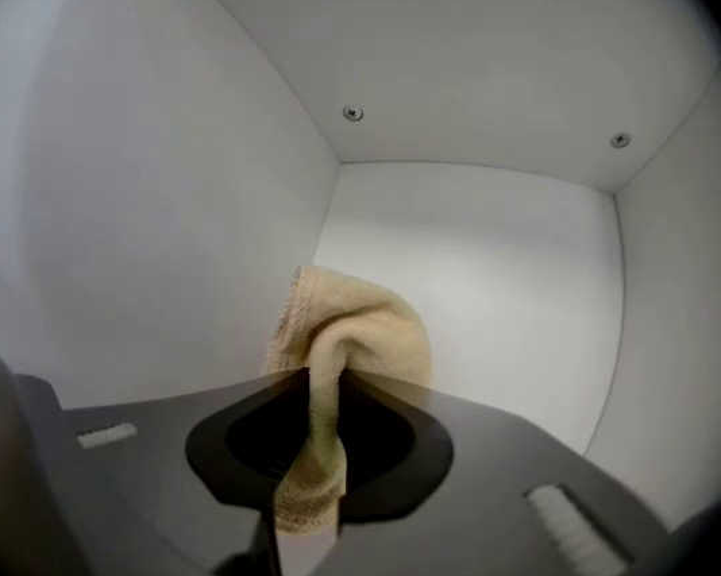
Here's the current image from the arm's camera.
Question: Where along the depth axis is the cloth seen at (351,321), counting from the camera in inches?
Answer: 4.1in

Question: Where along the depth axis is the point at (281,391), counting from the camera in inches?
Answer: 2.9in

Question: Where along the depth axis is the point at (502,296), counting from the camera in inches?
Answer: 5.0in

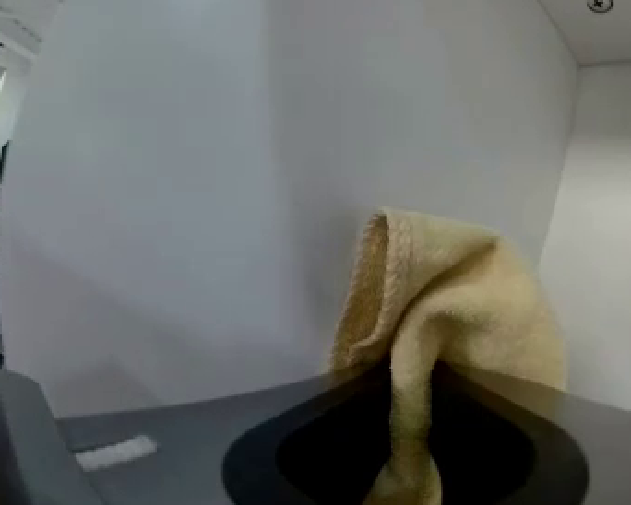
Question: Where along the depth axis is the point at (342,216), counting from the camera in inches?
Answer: 3.7in

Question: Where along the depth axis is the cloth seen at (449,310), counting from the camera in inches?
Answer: 3.5in

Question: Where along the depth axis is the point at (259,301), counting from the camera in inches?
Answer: 3.7in

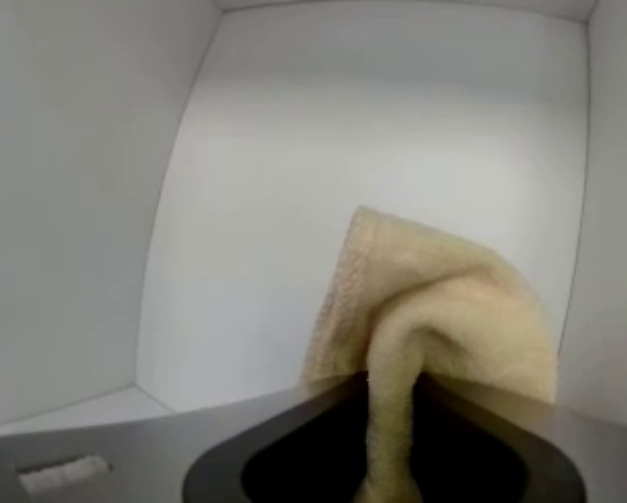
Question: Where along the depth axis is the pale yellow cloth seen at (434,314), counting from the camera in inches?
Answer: 3.8in

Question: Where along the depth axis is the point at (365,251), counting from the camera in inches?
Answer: 4.2in

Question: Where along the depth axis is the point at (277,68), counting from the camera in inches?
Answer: 7.1in

